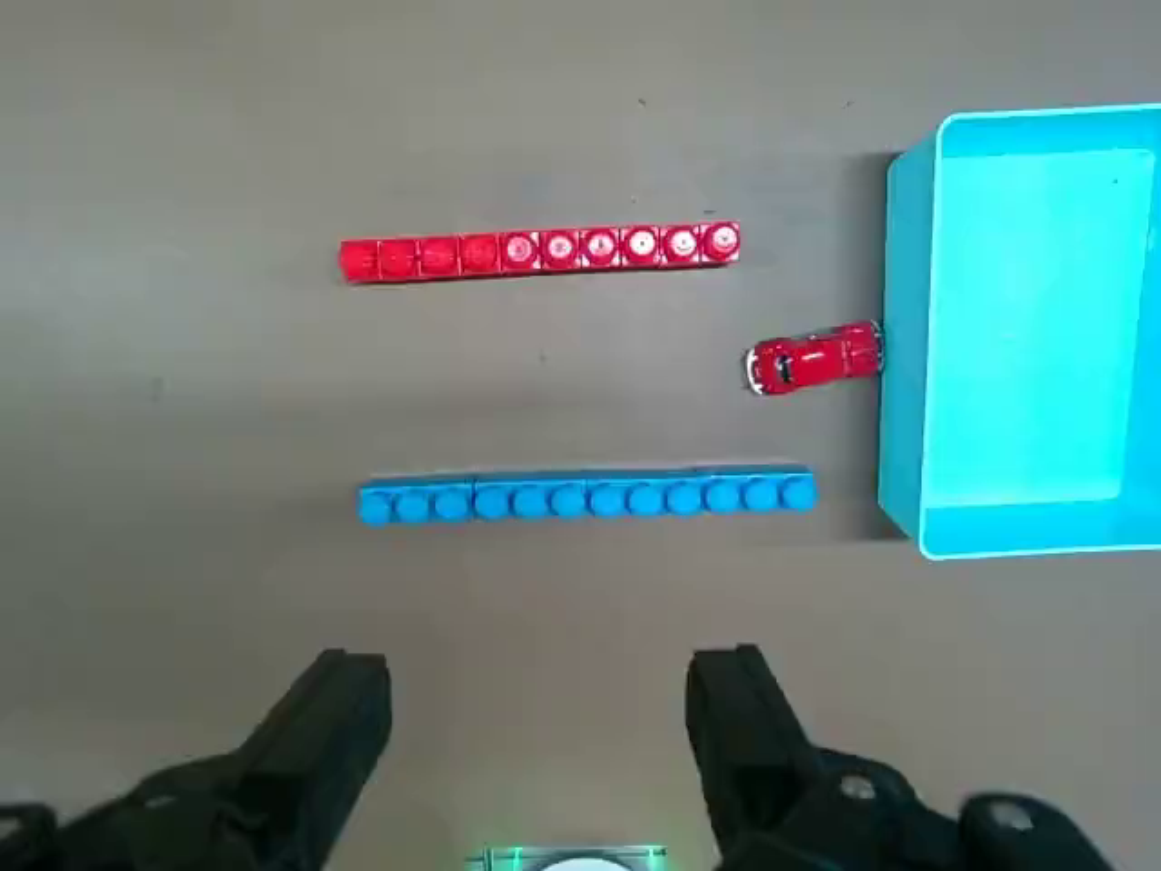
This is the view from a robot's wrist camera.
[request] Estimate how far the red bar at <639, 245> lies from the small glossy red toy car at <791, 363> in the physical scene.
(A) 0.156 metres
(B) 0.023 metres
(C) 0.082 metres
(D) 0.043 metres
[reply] A
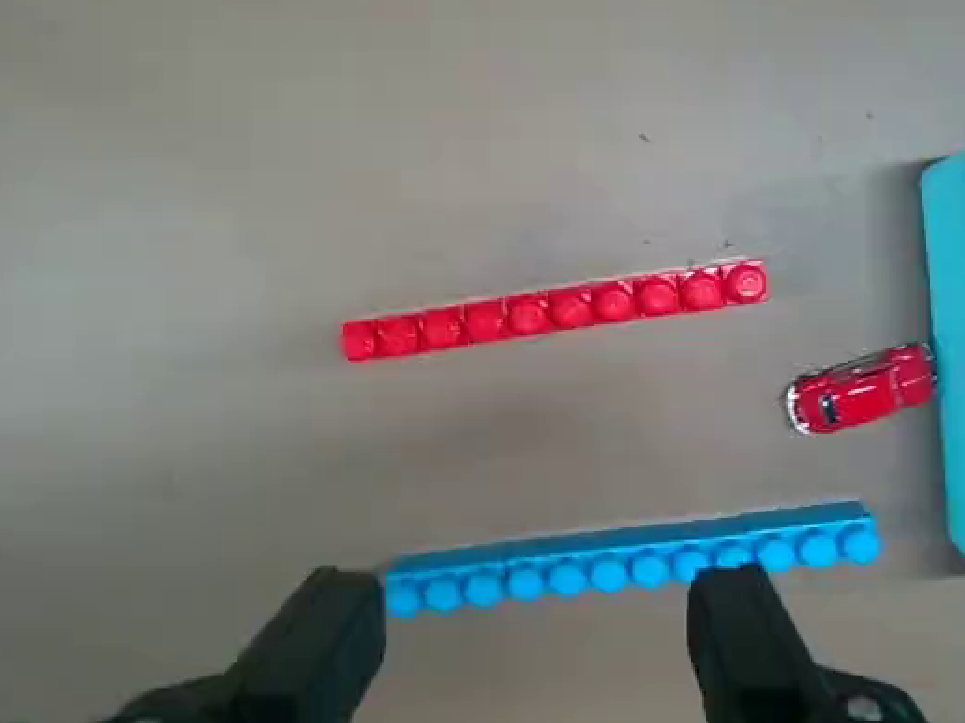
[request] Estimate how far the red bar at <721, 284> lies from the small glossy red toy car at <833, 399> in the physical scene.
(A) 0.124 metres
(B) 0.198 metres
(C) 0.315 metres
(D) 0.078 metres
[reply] A
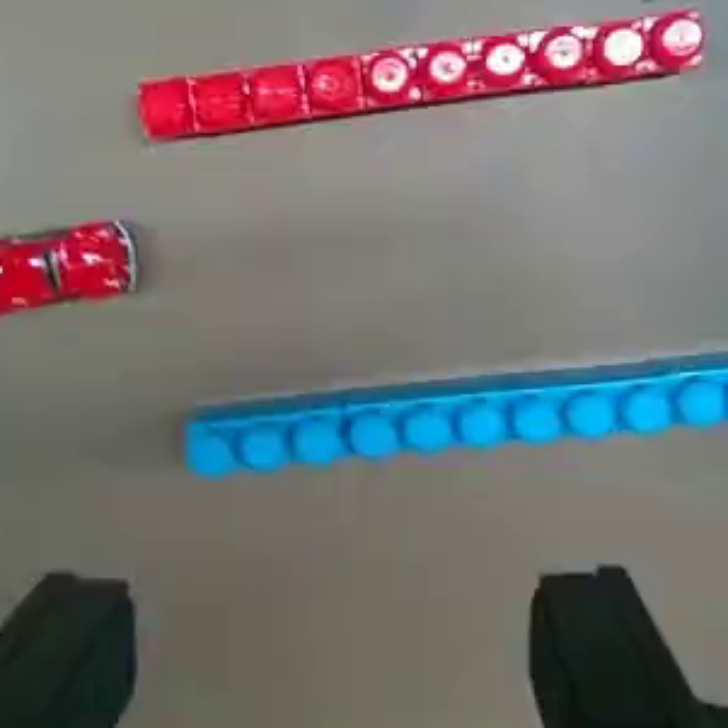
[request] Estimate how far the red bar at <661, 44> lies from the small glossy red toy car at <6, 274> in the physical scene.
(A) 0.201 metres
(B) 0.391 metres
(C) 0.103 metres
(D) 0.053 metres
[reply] B
